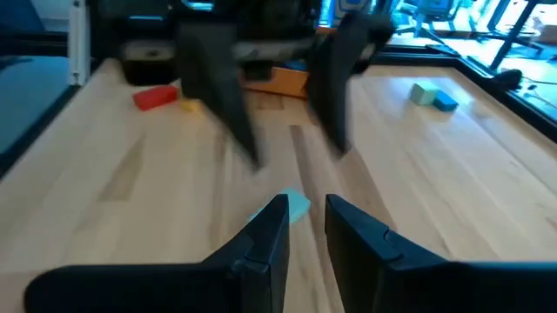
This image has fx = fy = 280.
Query: camera to the teal block located at (298, 203) distance pls
In centimetres, please. A rough figure will do. Digits only.
Result: 28
Query: Estimate the light green block located at (424, 90)'s real width, not how big it looks in the image. In centimetres, please. A rough figure will do. Digits only.
Result: 4
Query: which one is more distant the light green block located at (424, 90) or the red block located at (151, 98)
Result: light green block
Query: Please give distance of the light green block located at (424, 90) from the teal block located at (298, 203). In centimetres, please. A rough figure will do. Digits only.
Result: 33
